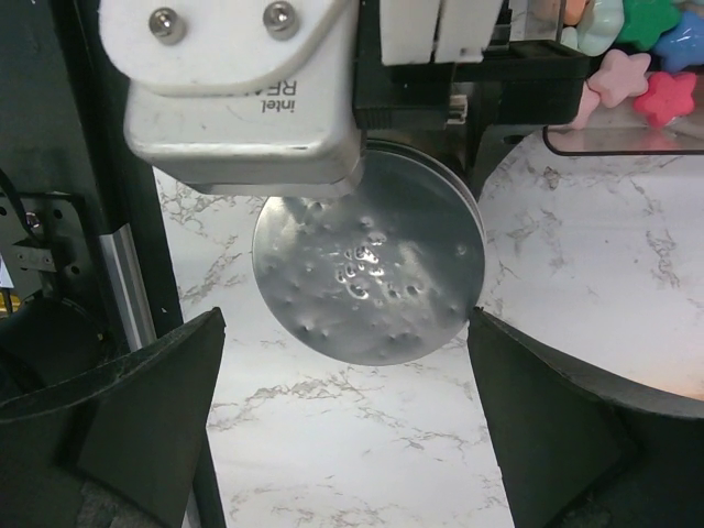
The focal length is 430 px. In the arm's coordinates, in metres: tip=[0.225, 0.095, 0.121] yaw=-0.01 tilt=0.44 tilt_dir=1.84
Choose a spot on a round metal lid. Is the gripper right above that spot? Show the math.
Round metal lid: pixel (370, 274)
Going straight down, the gripper lands at: (348, 307)
Error right in the picture: about 0.008 m
Error up in the picture: about 0.014 m
Picture right, in the arm's axes = (cos(yaw), sin(yaw)) = (cos(-0.01), sin(-0.01)) = (1.000, -0.010)
Picture up, in the arm's axes = (-sin(yaw), cos(yaw)) = (0.010, 1.000)
Move = error right * picture right + error up * picture up = 0.008 * (1.000, -0.010) + 0.014 * (0.010, 1.000) = (0.008, 0.014) m
Target = tip + move = (0.225, 0.095) + (0.008, 0.014) = (0.233, 0.109) m
Length of the move = sqrt(0.008^2 + 0.014^2) = 0.016 m
Lined up (within 0.02 m)? 0.016 < 0.02, so yes
